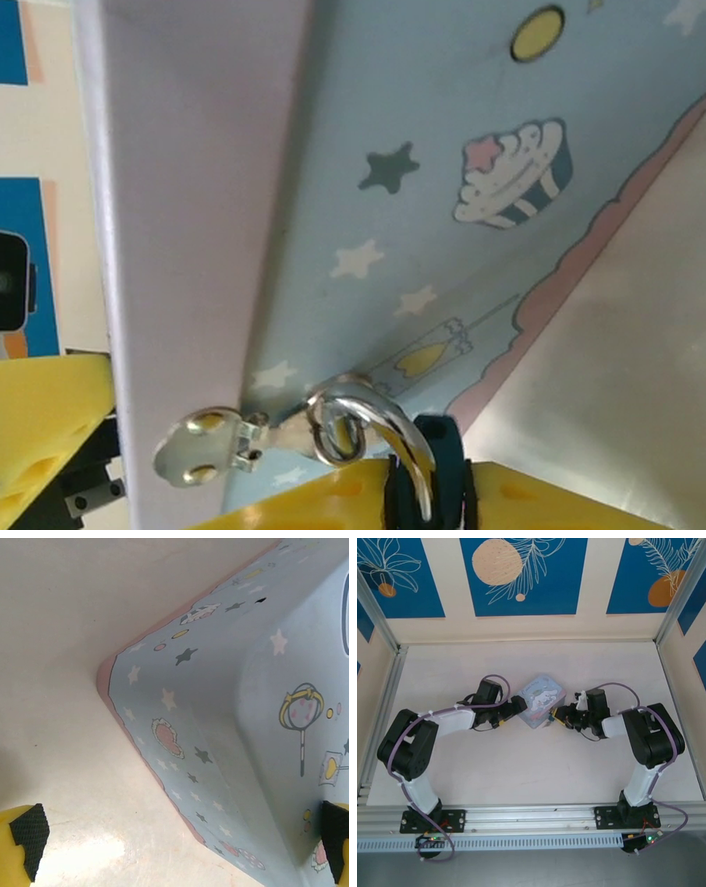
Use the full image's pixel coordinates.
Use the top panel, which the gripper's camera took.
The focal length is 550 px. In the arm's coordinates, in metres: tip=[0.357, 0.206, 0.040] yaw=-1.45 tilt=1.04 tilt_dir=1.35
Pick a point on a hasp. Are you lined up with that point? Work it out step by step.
Hasp: pixel (208, 445)
Going straight down, the gripper lands at: (560, 448)
Error right in the image: about -0.006 m
Error up in the image: about 0.014 m
Image right, in the arm's axes = (cos(yaw), sin(yaw)) = (cos(-1.45), sin(-1.45)) = (0.121, -0.993)
Image up, in the arm's axes = (-sin(yaw), cos(yaw)) = (0.993, 0.121)
Move = error right * image right + error up * image up = -0.006 * (0.121, -0.993) + 0.014 * (0.993, 0.121) = (0.013, 0.008) m
Goal = tip + move = (0.357, 0.206) + (0.013, 0.008) = (0.370, 0.214) m
Length of the move = sqrt(0.013^2 + 0.008^2) = 0.015 m
Lined up (within 0.02 m)? 0.015 < 0.02, so yes
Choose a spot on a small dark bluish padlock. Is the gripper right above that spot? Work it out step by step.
Small dark bluish padlock: pixel (432, 522)
Going straight down, the gripper lands at: (560, 448)
Error right in the image: about 0.011 m, ignoring height (the point only appears left of the landing spot because of the viewpoint)
Error up in the image: about 0.003 m
Image right, in the arm's axes = (cos(yaw), sin(yaw)) = (cos(-1.45), sin(-1.45)) = (0.121, -0.993)
Image up, in the arm's axes = (-sin(yaw), cos(yaw)) = (0.993, 0.121)
Move = error right * image right + error up * image up = 0.011 * (0.121, -0.993) + 0.003 * (0.993, 0.121) = (0.004, -0.011) m
Goal = tip + move = (0.357, 0.206) + (0.004, -0.011) = (0.361, 0.195) m
Length of the move = sqrt(0.004^2 + (-0.011)^2) = 0.012 m
Lined up (within 0.02 m)? 0.012 < 0.02, so yes
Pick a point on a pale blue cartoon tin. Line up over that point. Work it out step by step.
Pale blue cartoon tin: pixel (445, 138)
Going straight down, the gripper lands at: (560, 448)
Error right in the image: about 0.022 m, ignoring height (the point only appears left of the landing spot because of the viewpoint)
Error up in the image: about 0.056 m
Image right, in the arm's axes = (cos(yaw), sin(yaw)) = (cos(-1.45), sin(-1.45)) = (0.121, -0.993)
Image up, in the arm's axes = (-sin(yaw), cos(yaw)) = (0.993, 0.121)
Move = error right * image right + error up * image up = 0.022 * (0.121, -0.993) + 0.056 * (0.993, 0.121) = (0.058, -0.015) m
Goal = tip + move = (0.357, 0.206) + (0.058, -0.015) = (0.415, 0.191) m
Length of the move = sqrt(0.058^2 + (-0.015)^2) = 0.060 m
Lined up already (within 0.02 m)? 0.060 >= 0.02, so no
